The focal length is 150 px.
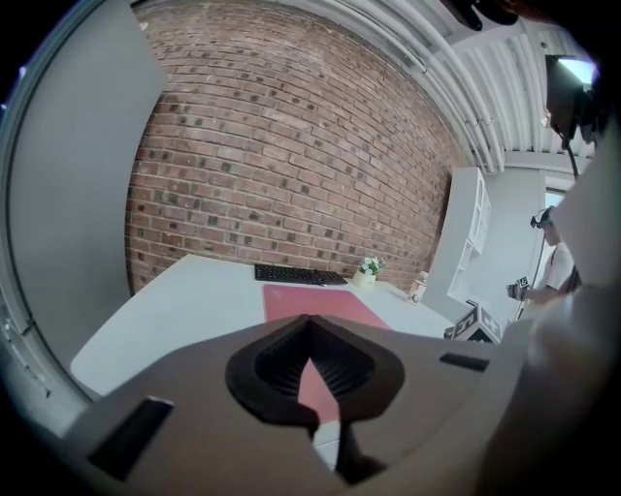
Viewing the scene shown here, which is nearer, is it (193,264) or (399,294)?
(193,264)

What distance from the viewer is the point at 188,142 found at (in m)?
0.437

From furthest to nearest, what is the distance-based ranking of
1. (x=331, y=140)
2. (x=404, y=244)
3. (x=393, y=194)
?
(x=404, y=244), (x=393, y=194), (x=331, y=140)

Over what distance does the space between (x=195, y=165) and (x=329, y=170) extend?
61.2 cm

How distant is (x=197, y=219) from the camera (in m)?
0.539

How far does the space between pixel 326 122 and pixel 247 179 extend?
48.6cm

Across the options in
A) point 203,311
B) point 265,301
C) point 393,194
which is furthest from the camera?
point 393,194

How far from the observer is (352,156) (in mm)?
697

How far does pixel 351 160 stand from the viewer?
70.2cm

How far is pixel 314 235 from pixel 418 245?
38.72 inches

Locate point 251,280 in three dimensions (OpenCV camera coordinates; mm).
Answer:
(-215, 131, 525)

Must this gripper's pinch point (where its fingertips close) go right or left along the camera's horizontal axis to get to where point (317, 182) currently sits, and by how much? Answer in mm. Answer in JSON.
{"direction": "right", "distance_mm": 35}

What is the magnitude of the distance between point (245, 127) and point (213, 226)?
456mm

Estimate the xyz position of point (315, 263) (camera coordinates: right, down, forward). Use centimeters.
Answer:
(3.7, 9.3, 78.7)

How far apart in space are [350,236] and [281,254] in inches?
15.74

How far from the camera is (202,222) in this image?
21.63 inches

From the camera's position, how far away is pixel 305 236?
727 mm

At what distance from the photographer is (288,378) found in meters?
0.077

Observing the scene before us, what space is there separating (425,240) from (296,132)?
52.19 inches

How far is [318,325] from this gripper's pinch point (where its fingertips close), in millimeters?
18

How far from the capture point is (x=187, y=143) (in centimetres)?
43.7

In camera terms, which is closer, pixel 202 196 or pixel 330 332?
pixel 330 332

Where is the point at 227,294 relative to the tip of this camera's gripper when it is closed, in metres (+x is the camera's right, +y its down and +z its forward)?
(-0.254, 0.093, 0.289)

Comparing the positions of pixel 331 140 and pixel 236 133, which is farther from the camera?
pixel 331 140

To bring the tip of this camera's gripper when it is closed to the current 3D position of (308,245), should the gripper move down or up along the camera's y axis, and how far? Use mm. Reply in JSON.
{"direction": "up", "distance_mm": 55}

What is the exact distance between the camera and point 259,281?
0.535 meters

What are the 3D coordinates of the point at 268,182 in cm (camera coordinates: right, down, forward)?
(-17.9, -27.9, 60.3)
